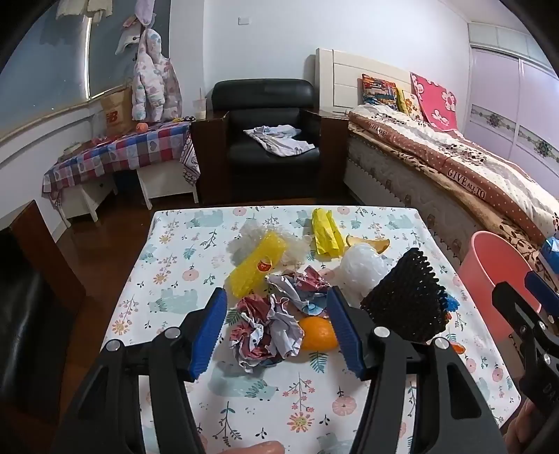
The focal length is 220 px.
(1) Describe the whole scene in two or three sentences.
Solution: A table with a white speckled, floral-looking cover stands in the foreground with a pile of crumpled yellow, white, black and dark red items and something orange on it. Behind it are a black armchair with a light cloth on the seat, a bed with colorful cushions, and a low table with a plaid cloth. Dark gripper fingers come in from the bottom and both sides of the frame.
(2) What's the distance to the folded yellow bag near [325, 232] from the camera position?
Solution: Depth: 31.0 centimeters.
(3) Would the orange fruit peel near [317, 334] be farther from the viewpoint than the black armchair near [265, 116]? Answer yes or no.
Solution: No.
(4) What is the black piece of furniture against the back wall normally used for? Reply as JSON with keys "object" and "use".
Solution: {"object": "black armchair", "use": "sitting"}
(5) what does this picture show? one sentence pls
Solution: A bedroom with a patterned table in front holding a heap of crumpled, colorful items, with robot gripper fingers visible at the edges of the view.
